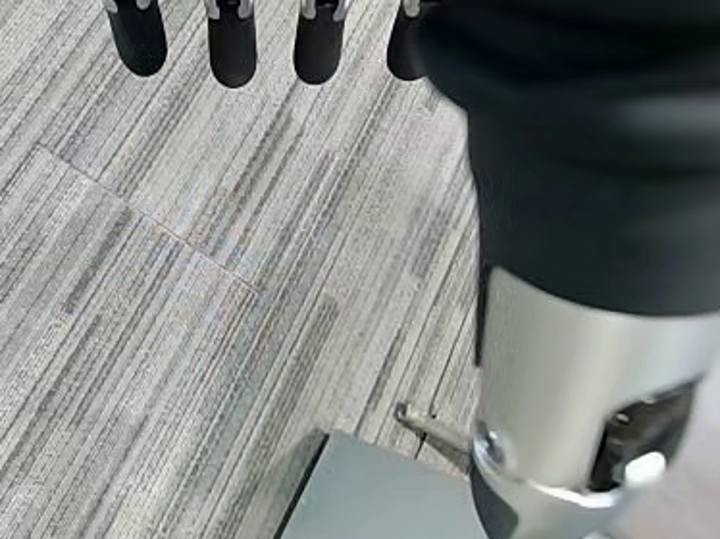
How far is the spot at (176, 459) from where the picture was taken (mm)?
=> About 635 mm.
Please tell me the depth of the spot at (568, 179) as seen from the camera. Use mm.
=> About 66 mm.
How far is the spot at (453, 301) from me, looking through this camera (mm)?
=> About 908 mm.
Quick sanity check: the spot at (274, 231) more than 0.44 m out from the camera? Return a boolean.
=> True
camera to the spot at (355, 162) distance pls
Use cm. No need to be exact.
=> About 81 cm.
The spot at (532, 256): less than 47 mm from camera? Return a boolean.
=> False
